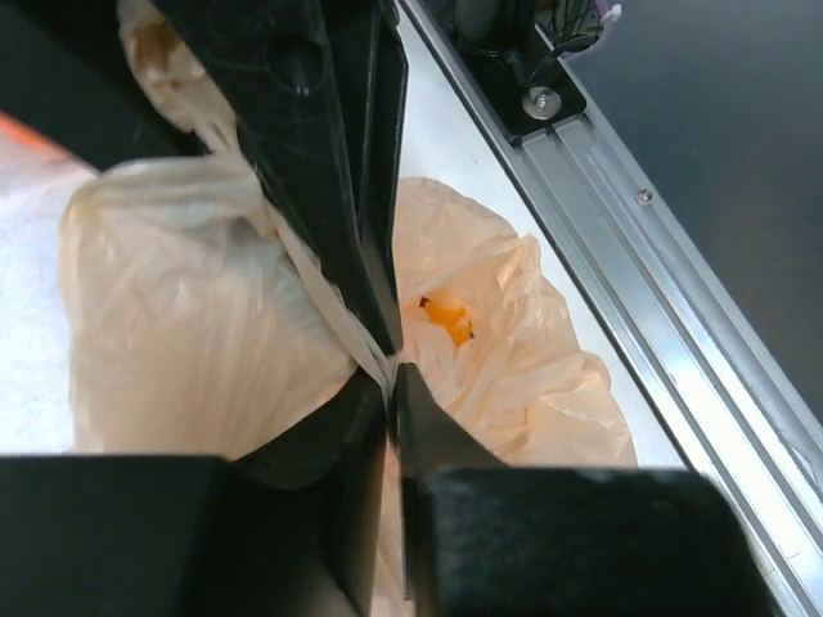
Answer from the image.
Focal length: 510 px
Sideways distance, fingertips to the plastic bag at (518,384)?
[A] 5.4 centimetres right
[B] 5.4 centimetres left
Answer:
[A] 5.4 centimetres right
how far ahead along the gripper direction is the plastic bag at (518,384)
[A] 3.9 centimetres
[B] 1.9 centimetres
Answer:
[A] 3.9 centimetres
